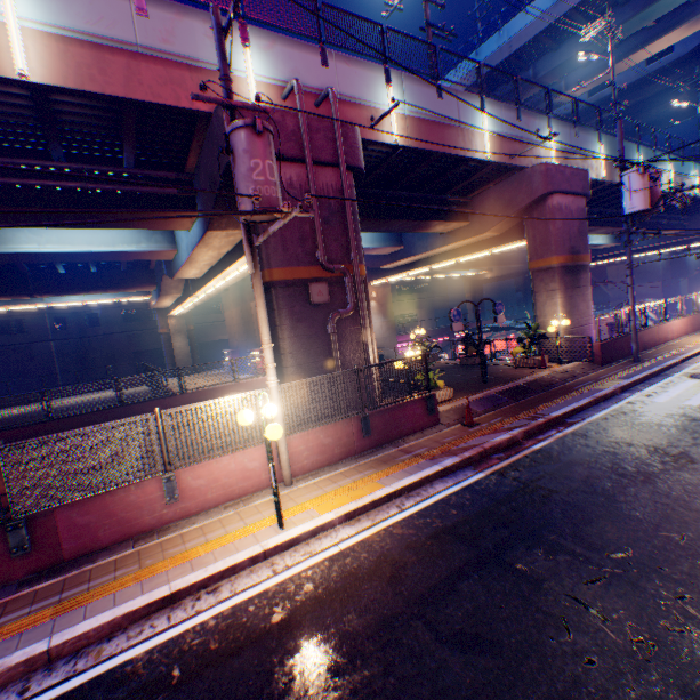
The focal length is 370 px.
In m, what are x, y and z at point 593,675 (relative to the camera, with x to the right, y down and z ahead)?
(2.32, 3.11, 3.51)

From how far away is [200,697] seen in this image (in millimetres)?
3779

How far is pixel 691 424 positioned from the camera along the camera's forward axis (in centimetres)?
911

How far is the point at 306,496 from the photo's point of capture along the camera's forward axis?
752 centimetres

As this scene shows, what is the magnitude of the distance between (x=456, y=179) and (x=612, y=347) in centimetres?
1057

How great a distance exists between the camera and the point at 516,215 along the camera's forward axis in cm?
1814

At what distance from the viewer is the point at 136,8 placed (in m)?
8.63

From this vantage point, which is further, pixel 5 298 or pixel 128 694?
pixel 5 298

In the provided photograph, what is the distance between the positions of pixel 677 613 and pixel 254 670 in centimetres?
470

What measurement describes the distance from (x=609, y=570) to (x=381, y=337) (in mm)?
28699

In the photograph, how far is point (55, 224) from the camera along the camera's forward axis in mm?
4558

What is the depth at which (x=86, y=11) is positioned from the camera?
813 centimetres

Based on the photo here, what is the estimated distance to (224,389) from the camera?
18.0 m

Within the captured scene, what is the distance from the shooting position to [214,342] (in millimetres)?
52190

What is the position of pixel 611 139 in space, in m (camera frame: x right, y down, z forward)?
(15.11, -12.16, 21.37)

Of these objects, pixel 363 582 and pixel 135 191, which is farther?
pixel 135 191

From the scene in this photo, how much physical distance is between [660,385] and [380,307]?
73.7ft

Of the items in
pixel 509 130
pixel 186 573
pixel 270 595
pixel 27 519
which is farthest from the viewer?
pixel 509 130

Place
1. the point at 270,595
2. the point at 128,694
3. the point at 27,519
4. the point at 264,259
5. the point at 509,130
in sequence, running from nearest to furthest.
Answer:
the point at 128,694, the point at 270,595, the point at 27,519, the point at 264,259, the point at 509,130

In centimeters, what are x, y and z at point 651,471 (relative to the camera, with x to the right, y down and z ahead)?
(583, 234, 713)

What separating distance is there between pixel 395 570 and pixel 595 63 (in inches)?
1877

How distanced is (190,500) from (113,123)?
9956 mm

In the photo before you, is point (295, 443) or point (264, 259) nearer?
point (295, 443)
